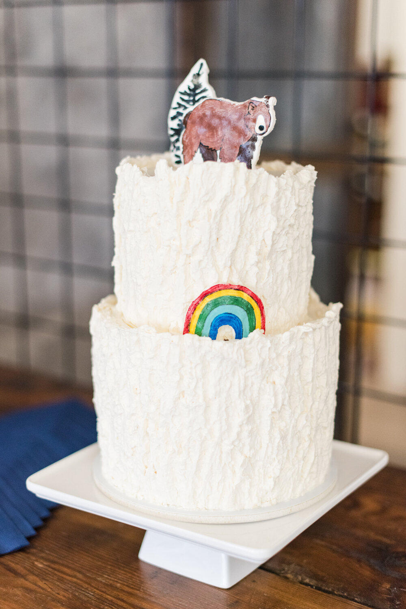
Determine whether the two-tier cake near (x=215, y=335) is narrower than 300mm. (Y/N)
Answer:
Y
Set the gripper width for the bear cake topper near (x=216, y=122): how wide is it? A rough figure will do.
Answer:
80mm
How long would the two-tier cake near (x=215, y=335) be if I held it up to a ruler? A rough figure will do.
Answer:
325mm
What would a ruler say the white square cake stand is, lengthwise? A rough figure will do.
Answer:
296mm
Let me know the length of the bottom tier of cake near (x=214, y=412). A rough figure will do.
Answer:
191mm
